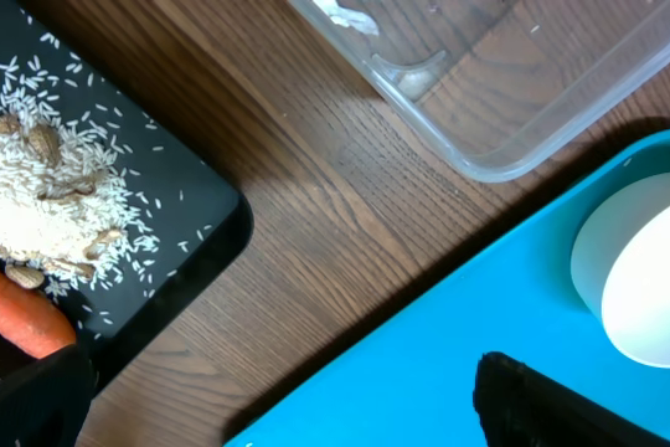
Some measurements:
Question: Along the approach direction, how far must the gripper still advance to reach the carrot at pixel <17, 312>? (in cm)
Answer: 12.1

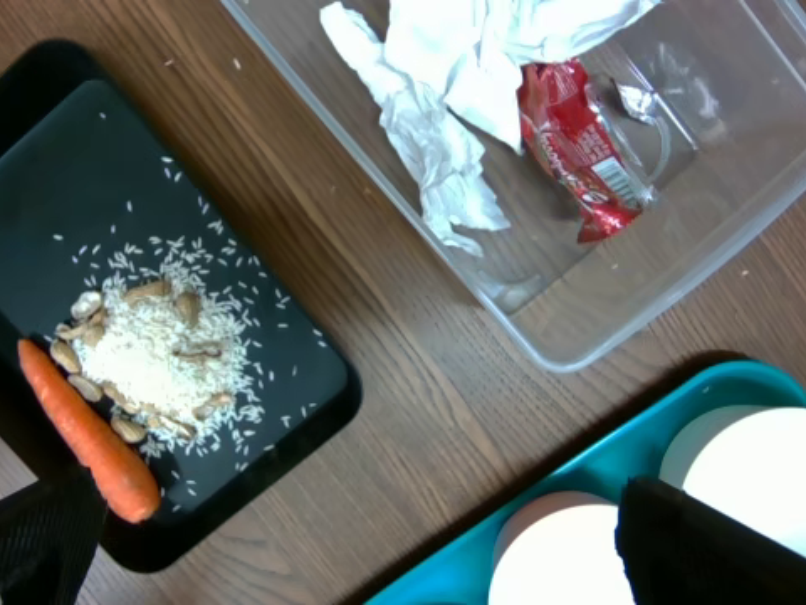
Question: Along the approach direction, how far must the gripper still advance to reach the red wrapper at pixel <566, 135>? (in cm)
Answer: 25.0

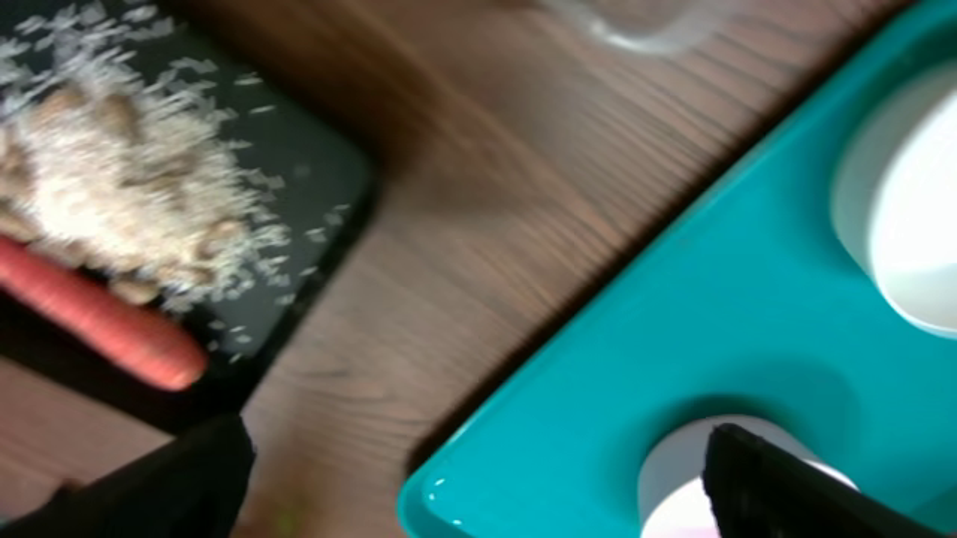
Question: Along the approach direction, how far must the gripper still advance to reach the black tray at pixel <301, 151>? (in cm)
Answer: 15.2

